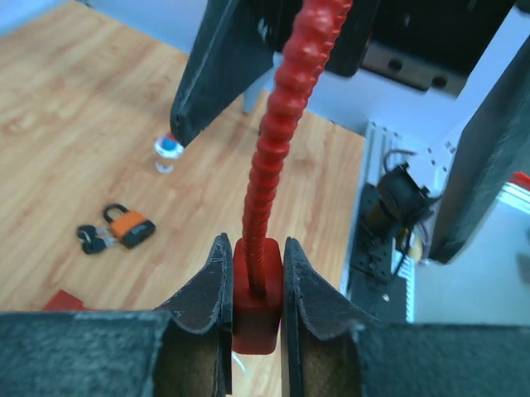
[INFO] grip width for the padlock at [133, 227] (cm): 4.4
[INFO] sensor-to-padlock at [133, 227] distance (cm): 47.6
